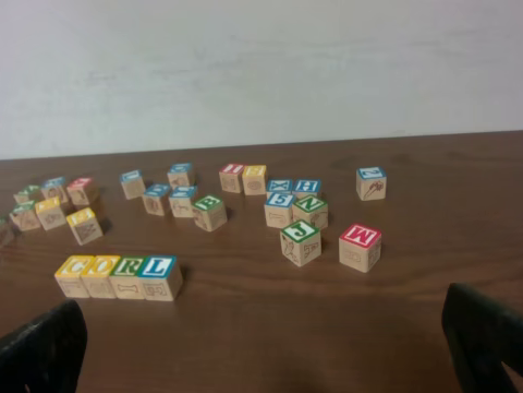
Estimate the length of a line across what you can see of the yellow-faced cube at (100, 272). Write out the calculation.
Real span ≈ 4.1 cm
Endpoints: (100, 255), (100, 297)
Apparent span = 297 - 255 = 42 px
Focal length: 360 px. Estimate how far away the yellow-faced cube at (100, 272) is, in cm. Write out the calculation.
Depth = focal length * real span / apparent span = 360 * 4.1 / 42 = 35.1 cm
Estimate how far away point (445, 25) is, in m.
0.49
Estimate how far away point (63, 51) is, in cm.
60.9
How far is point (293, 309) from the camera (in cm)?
31.0
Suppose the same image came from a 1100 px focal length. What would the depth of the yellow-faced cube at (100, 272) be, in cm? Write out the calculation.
Depth = focal length * real span / apparent span = 1100 * 4.1 / 42 = 107.4 cm
